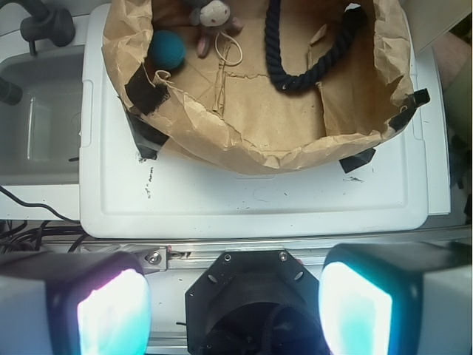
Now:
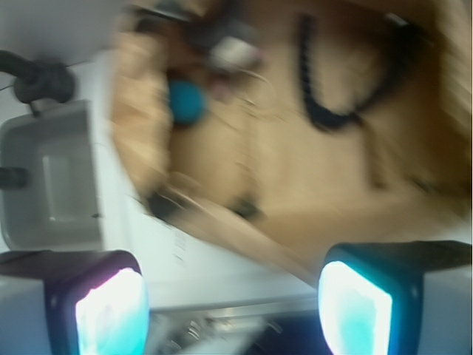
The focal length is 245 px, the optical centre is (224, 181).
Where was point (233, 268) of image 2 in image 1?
[200, 205]
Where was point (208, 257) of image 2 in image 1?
[177, 193]
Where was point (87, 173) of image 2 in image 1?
[72, 111]
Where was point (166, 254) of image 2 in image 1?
[138, 187]
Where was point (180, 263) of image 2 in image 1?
[150, 197]
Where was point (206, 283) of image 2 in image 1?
[172, 217]
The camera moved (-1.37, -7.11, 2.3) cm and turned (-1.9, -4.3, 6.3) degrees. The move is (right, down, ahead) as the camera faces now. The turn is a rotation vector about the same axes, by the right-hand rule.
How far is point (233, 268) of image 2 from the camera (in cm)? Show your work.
In image 1: (200, 205)
Lens distortion: small
Corrected for the turn = (200, 205) rotated by (1.9, 4.3, -6.3) degrees = (221, 198)
Shift in y = 198 - 268 = -70 px
Pixels from centre = 198 - 181 = 17 px
Depth = (focal length · move down - pixels from centre · move ahead) / shift = (245 · (-7.11) - 17 · 2.3) / (-70) = (-1741.95 - 39.1) / (-70) = -1781.05 / (-70) = 25.4 cm
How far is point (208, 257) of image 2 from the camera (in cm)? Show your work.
In image 1: (177, 193)
Lens distortion: small
Corrected for the turn = (177, 193) rotated by (1.9, 4.3, -6.3) degrees = (197, 189)
Shift in y = 189 - 257 = -68 px
Pixels from centre = 189 - 181 = 8 px
Depth = (focal length · move down - pixels from centre · move ahead) / shift = (245 · (-7.11) - 8 · 2.3) / (-68) = (-1741.95 - 18.4) / (-68) = -1760.35 / (-68) = 25.9 cm
